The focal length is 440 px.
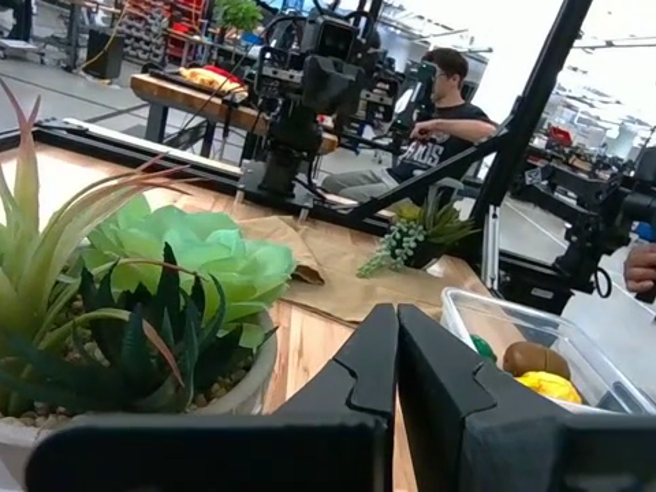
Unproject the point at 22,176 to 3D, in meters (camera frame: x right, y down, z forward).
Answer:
(-0.089, -0.020, 0.136)

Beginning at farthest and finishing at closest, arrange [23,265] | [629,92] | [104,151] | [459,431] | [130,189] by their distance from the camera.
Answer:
[629,92] > [104,151] > [130,189] > [23,265] > [459,431]

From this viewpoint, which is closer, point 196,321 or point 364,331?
point 364,331

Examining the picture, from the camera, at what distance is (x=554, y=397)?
1.230 feet

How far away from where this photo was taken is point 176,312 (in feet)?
0.490

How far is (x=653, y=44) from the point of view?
4.095 meters

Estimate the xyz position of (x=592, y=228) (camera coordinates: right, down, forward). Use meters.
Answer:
(0.506, -0.033, 0.807)

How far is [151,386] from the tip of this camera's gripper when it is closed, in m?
0.079

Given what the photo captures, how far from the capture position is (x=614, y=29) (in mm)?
4189

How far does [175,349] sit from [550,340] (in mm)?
461

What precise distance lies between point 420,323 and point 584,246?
87.2 centimetres

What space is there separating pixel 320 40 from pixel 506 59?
4060 mm

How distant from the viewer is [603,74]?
4338mm

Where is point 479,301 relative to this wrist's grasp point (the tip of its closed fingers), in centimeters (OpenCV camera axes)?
(14.5, 4.0, 35.8)

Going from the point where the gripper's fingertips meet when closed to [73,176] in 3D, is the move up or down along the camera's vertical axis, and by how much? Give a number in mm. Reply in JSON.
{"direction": "up", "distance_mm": 113}

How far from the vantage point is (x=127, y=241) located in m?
0.158

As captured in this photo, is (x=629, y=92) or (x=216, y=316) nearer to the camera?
(x=216, y=316)

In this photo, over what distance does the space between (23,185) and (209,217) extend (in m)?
0.096

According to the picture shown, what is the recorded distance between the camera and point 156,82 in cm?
169.1

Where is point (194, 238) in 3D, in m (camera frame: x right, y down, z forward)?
(-0.059, -0.003, 0.201)

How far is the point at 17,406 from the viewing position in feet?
0.466

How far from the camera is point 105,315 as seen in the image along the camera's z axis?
5.24 inches

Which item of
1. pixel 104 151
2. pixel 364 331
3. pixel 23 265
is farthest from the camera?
pixel 104 151

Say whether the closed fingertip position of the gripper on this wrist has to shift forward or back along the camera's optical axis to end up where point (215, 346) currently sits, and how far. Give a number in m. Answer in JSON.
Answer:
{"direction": "forward", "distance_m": 0.045}

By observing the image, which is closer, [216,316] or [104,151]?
[216,316]

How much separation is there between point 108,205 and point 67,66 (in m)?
5.982

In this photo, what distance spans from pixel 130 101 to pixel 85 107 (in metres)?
0.772
